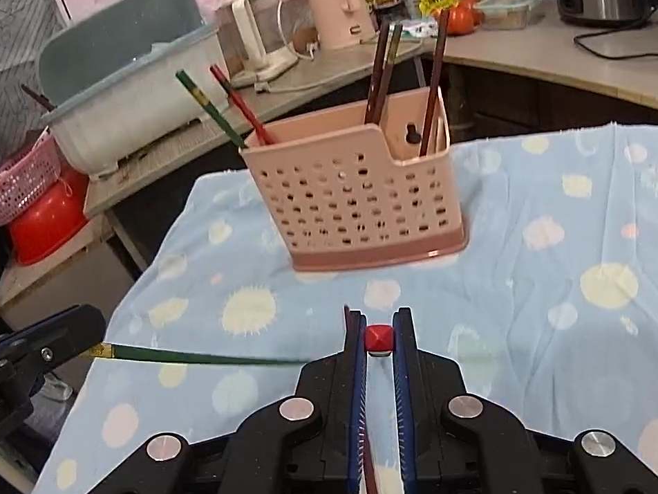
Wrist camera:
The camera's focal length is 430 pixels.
Input: How far apart, point to point, are the pink holder at pixel column 351, row 196 and the red chopstick at pixel column 232, row 93?
Output: 6.3 inches
Input: Does the pink holder at pixel column 351, row 196 surpass 20 inches in width?
Output: No
